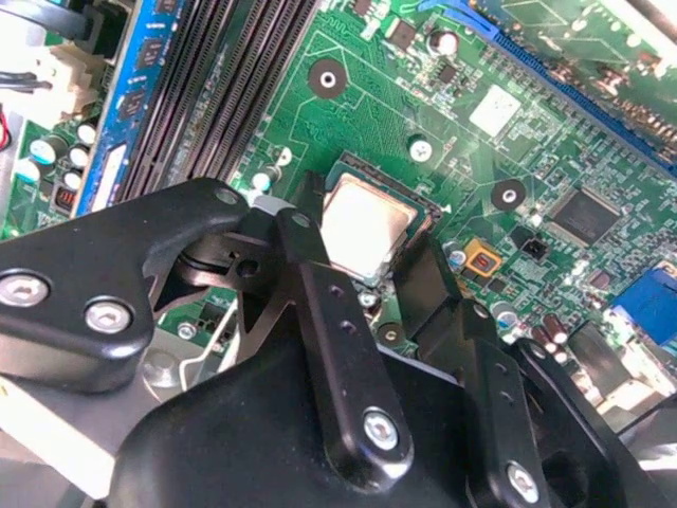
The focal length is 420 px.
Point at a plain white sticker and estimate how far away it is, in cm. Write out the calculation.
Position in the image: (499, 106)
Opposite edges: (481, 101), (509, 121)
Size in pixels = √((509 - 481)² + (121 - 101)²) = 34 px
Physical size ≈ 1.1 cm
Distance from the camera = focal length · physical size / size in pixels = 420 · 1.1 / 34 = 13.6 cm
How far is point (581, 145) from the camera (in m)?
0.140
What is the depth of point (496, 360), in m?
0.101
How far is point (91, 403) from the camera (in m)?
0.062
